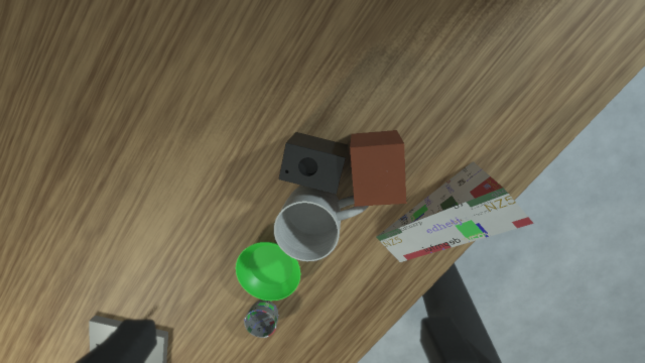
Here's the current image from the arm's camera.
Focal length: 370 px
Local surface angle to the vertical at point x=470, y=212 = 57°
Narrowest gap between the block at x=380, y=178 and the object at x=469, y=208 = 3.8 cm
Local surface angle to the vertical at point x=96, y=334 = 90°
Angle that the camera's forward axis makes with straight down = 18°
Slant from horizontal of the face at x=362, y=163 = 0°
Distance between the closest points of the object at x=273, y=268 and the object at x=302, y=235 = 2.1 cm
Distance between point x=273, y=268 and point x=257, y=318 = 8.4 cm
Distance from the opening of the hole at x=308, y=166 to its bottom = 1.1 cm
